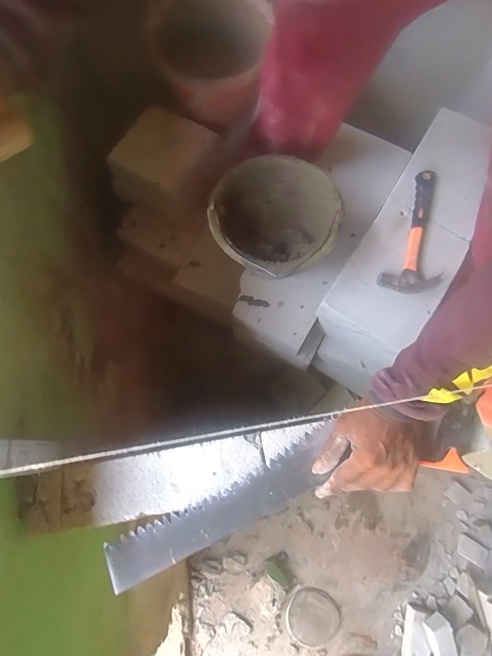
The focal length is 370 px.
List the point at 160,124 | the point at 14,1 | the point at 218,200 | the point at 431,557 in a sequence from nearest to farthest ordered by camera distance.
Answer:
the point at 14,1 < the point at 218,200 < the point at 160,124 < the point at 431,557

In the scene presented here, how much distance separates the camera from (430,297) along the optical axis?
733 millimetres

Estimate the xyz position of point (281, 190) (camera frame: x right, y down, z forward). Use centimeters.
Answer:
(7.4, -29.1, 77.6)

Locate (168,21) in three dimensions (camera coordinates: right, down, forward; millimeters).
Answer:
(-180, -705, 846)

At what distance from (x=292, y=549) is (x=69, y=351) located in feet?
4.578

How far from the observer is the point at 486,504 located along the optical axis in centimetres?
166.3

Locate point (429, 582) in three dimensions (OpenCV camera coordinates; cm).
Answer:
(78.5, 108.7, 156.8)

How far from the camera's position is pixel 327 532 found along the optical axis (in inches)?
63.57

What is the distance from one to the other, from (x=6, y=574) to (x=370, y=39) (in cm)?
89.4

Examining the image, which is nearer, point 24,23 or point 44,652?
point 24,23

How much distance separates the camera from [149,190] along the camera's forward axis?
0.997m

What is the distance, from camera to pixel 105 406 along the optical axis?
85.8 centimetres

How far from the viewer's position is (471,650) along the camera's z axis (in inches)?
56.00

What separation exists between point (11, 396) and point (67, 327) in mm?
229

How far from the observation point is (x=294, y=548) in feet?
5.205

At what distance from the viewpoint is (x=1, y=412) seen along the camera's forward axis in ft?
1.452

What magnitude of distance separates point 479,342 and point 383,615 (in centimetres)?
173.6

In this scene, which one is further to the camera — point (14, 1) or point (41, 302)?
point (41, 302)

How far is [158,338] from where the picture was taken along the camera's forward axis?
1516mm

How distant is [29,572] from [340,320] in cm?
64.3

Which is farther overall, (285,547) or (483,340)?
(285,547)

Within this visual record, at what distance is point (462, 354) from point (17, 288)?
558mm

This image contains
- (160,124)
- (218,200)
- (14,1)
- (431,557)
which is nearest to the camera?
(14,1)
